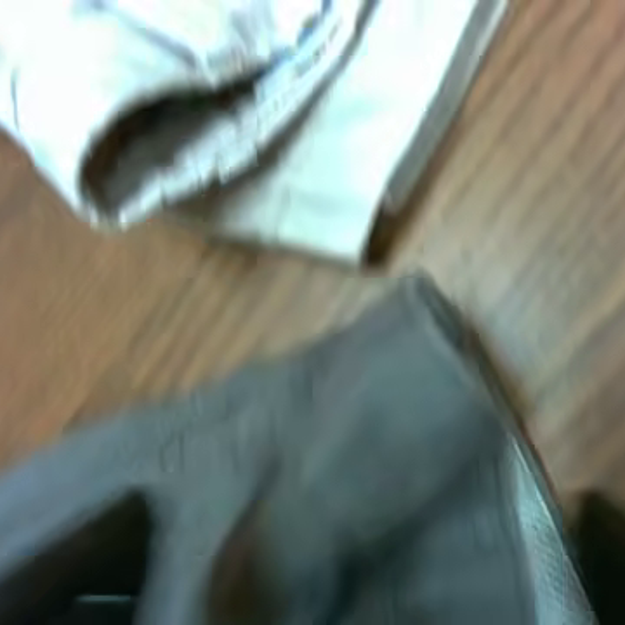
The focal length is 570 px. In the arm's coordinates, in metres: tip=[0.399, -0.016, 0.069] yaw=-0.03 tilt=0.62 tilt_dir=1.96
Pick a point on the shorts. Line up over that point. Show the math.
Shorts: at (332, 469)
Spot straight below the gripper: (433, 462)
Offset right in the picture ~ -0.031 m
Offset up in the picture ~ -0.004 m
Picture right, in the arm's axes = (cos(yaw), sin(yaw)) = (cos(-0.03), sin(-0.03)) = (1.000, -0.030)
Picture up, in the arm's axes = (-sin(yaw), cos(yaw)) = (0.030, 1.000)
Move = offset right * picture right + offset up * picture up = -0.031 * (1.000, -0.030) + (-0.004) * (0.030, 1.000) = (-0.031, -0.003) m
Goal = tip + move = (0.399, -0.016) + (-0.031, -0.003) = (0.368, -0.019) m
Length of the move = sqrt((-0.031)**2 + (-0.003)**2) = 0.031 m
Lined up to begin with (within 0.02 m)? 0.031 >= 0.02, so no
